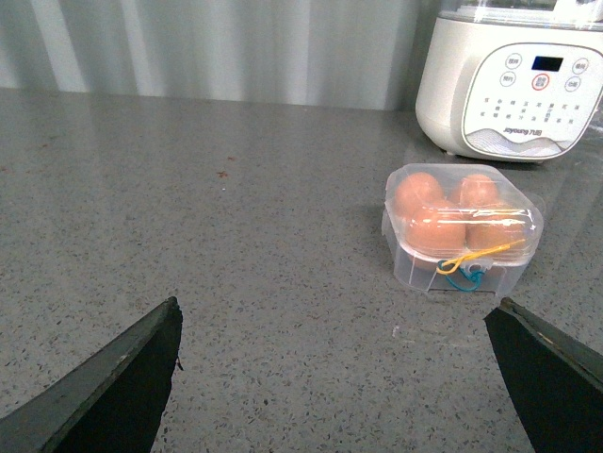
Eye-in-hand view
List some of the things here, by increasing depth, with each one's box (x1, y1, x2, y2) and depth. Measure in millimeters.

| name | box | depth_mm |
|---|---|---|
| clear plastic container | [382, 164, 544, 295] | 252 |
| blue rubber band | [438, 260, 485, 292] | 255 |
| white kitchen appliance | [416, 0, 603, 161] | 426 |

